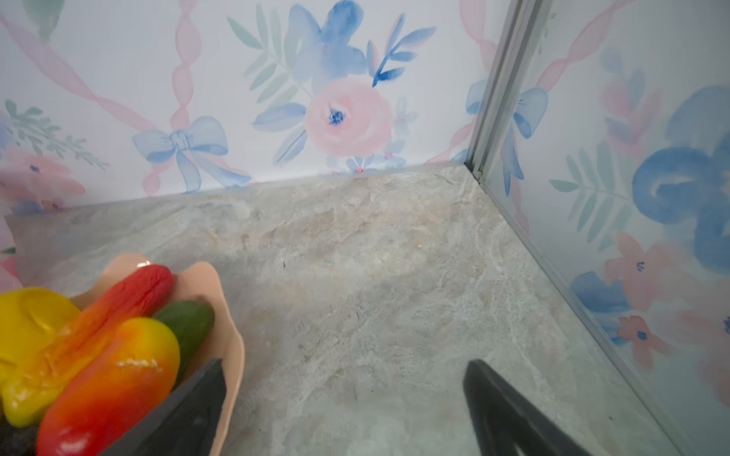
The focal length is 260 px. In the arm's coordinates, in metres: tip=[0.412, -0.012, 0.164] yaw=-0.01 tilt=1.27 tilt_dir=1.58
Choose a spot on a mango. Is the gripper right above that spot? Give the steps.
Mango: pixel (111, 379)
Going straight down, the gripper lands at: (359, 449)
Offset right in the picture ≈ -0.134 m
Offset up in the picture ≈ 0.013 m
Picture right, in the arm's axes = (cos(yaw), sin(yaw)) = (cos(-0.01), sin(-0.01)) = (1.000, -0.010)
Picture up, in the arm's axes = (-sin(yaw), cos(yaw)) = (0.010, 1.000)
Move = offset right × picture right + offset up × picture up = -0.134 × (1.000, -0.010) + 0.013 × (0.010, 1.000) = (-0.134, 0.014) m
Goal = tip + move = (0.412, -0.012) + (-0.134, 0.014) = (0.278, 0.002) m
Distance to move = √((-0.134)² + 0.014²) = 0.135 m
Lined up (within 0.02 m)? 0.135 ≥ 0.02, so no
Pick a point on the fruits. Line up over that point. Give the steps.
Fruits: pixel (59, 346)
Going straight down, the gripper lands at: (359, 449)
Offset right in the picture ≈ -0.198 m
Offset up in the picture ≈ 0.037 m
Picture right, in the arm's axes = (cos(yaw), sin(yaw)) = (cos(-0.01), sin(-0.01)) = (1.000, -0.010)
Picture up, in the arm's axes = (-sin(yaw), cos(yaw)) = (0.010, 1.000)
Move = offset right × picture right + offset up × picture up = -0.198 × (1.000, -0.010) + 0.037 × (0.010, 1.000) = (-0.198, 0.039) m
Goal = tip + move = (0.412, -0.012) + (-0.198, 0.039) = (0.214, 0.027) m
Distance to move = √((-0.198)² + 0.039²) = 0.202 m
Lined up before moving (within 0.02 m)? 0.202 ≥ 0.02, so no
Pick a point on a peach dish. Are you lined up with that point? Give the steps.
Peach dish: pixel (232, 342)
Going straight down, the gripper lands at: (359, 449)
Offset right in the picture ≈ -0.096 m
Offset up in the picture ≈ 0.052 m
Picture right, in the arm's axes = (cos(yaw), sin(yaw)) = (cos(-0.01), sin(-0.01)) = (1.000, -0.010)
Picture up, in the arm's axes = (-sin(yaw), cos(yaw)) = (0.010, 1.000)
Move = offset right × picture right + offset up × picture up = -0.096 × (1.000, -0.010) + 0.052 × (0.010, 1.000) = (-0.095, 0.053) m
Goal = tip + move = (0.412, -0.012) + (-0.095, 0.053) = (0.317, 0.041) m
Distance to move = √((-0.095)² + 0.053²) = 0.109 m
Lined up (within 0.02 m)? 0.109 ≥ 0.02, so no
